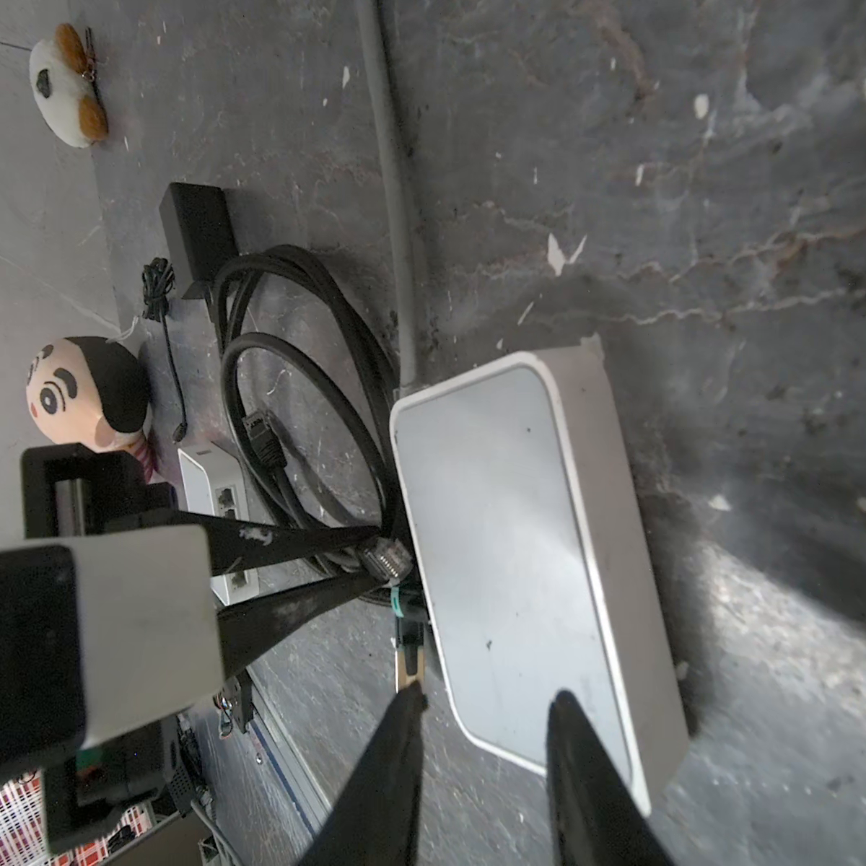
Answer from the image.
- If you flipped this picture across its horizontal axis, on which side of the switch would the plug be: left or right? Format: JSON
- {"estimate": "left"}
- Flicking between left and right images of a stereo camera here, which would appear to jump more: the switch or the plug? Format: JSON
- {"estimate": "the switch"}
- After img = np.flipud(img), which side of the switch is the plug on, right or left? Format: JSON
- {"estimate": "left"}
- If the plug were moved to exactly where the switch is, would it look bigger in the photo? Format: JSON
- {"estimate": "yes"}
